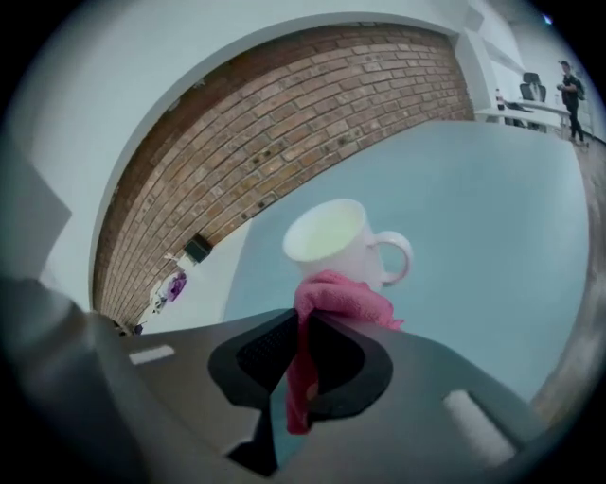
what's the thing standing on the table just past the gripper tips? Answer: a white mug
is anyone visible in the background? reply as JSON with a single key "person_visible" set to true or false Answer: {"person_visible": true}
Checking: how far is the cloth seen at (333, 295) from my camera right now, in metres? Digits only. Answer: 0.103
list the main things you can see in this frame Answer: A gripper holding a pink cloth, a white mug on a light blue table, a brick wall, a chair and a person in dark clothes.
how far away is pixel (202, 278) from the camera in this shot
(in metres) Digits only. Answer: 0.480
